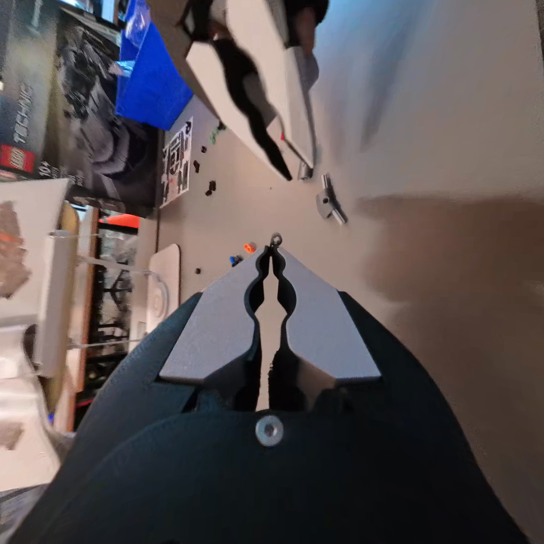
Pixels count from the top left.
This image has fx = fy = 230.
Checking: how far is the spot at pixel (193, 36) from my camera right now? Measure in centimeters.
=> About 14.7 centimeters from the camera.
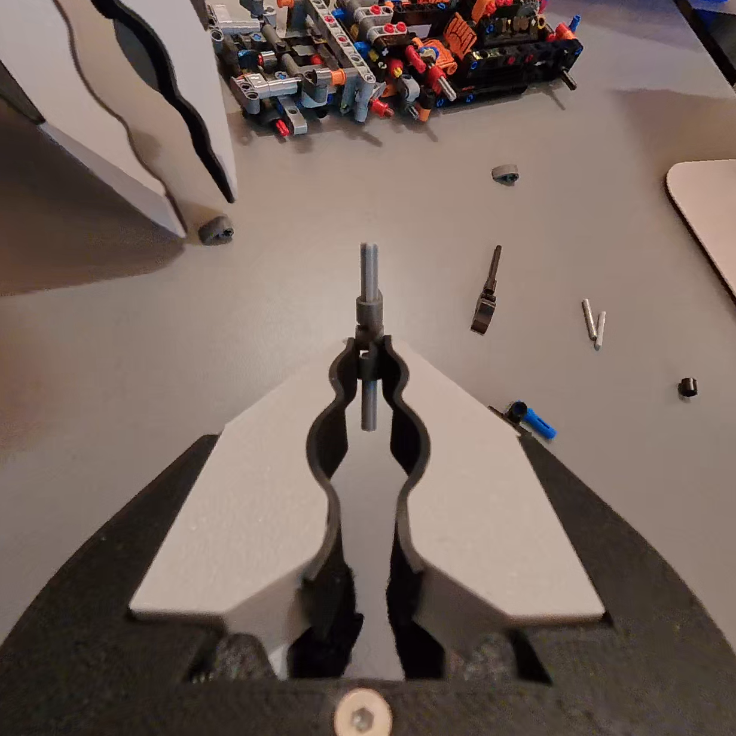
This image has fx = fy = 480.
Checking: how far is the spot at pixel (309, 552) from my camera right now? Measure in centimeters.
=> About 7.0 centimeters from the camera.
